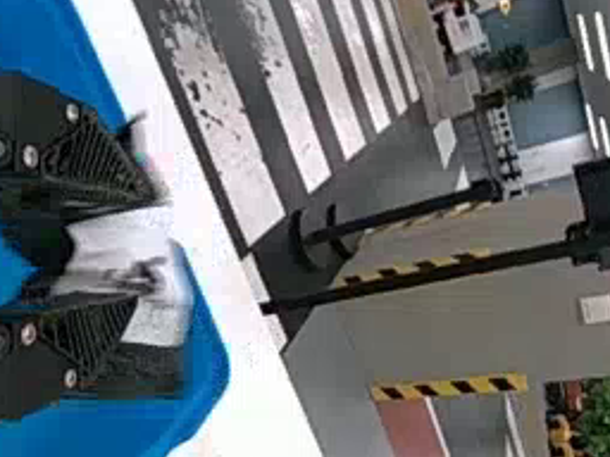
> At what distance from the camera does the surface at (370, 144) appear? Report lengths in meters.
Approx. 3.95 meters
> Tell me the distance from the viewpoint to the surface at (532, 96). Report lengths in meters.
Approx. 11.61 meters
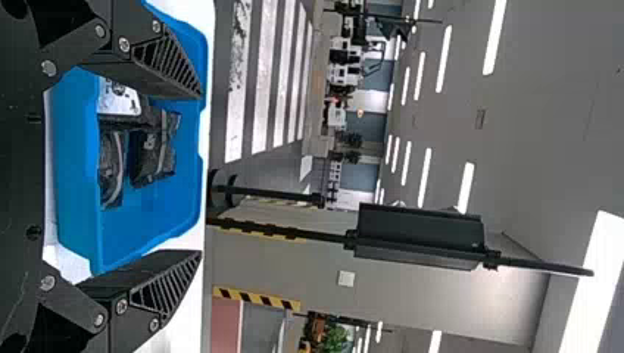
> At what distance from the camera does the surface at (262, 40) appear? Report lengths in meters.
Approx. 3.37 meters
> Tell me the distance from the viewpoint to the surface at (440, 58). Report lengths in meters.
Approx. 6.62 meters
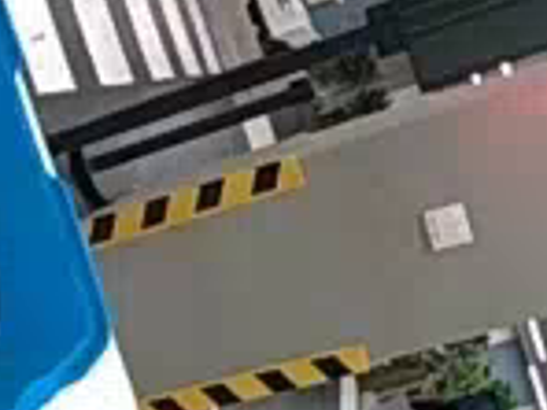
> At what distance from the camera does the surface at (112, 24) appear? Report lengths in meters.
Approx. 3.77 meters
> Tell me the distance from the viewpoint to the surface at (541, 367). Report lengths in meters.
Approx. 9.93 meters
